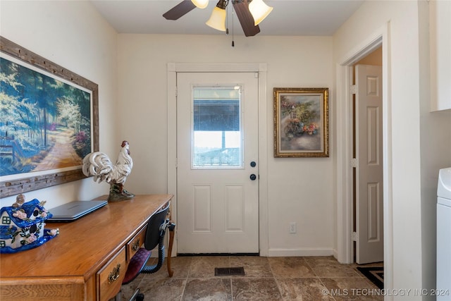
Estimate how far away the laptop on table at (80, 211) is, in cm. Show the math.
Edges: (47, 220), (106, 200)
Real size: about 40.4 cm
Size in pixels = sqrt((106 - 47)^2 + (220 - 200)^2) = 62 px
Focal length: about 210 px
Distance = focal length * real size / size in pixels = 210 * 40.4 / 62 = 136.8 cm
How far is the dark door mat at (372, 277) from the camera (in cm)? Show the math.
Edges: (356, 268), (383, 268)
Real size: about 25.7 cm
Size in pixels = 383 - 356 = 27 px
Distance = focal length * real size / size in pixels = 210 * 25.7 / 27 = 199.9 cm
